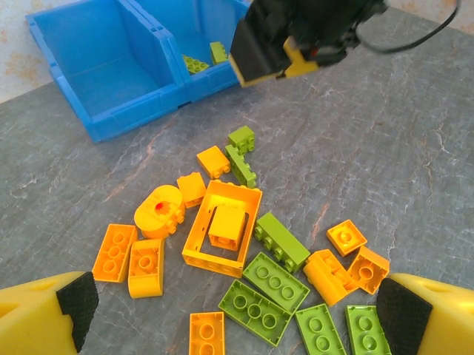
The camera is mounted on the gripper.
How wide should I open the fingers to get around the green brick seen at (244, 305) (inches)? around 1.3 inches
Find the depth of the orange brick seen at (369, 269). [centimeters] around 30.1 centimeters
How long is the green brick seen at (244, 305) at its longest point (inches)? around 2.5 inches
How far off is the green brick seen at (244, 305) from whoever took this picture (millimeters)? around 277 millimeters
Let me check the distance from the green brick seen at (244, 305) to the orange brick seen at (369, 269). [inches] around 5.3 inches
